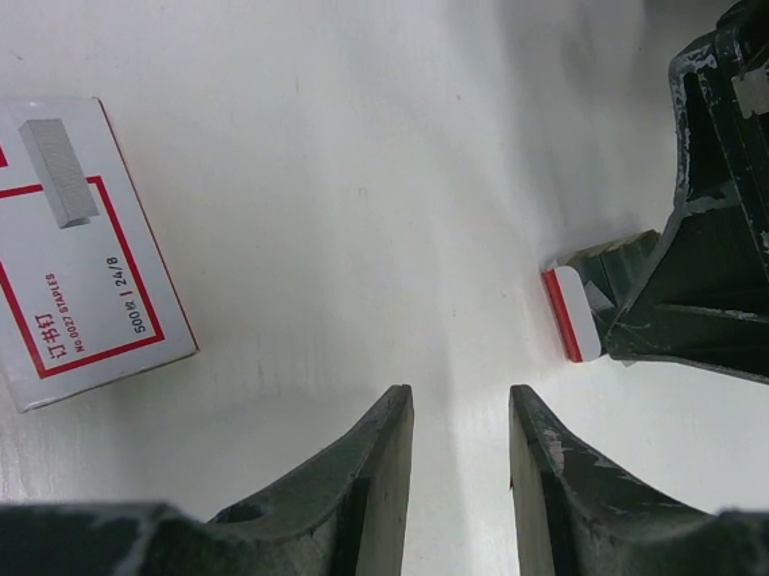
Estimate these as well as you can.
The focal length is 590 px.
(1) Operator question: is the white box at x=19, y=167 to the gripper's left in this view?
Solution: Yes.
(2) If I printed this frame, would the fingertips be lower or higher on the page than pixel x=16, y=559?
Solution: Higher.
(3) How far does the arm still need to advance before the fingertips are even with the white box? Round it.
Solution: 3 cm.
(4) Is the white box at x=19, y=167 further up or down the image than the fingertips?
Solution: Up.
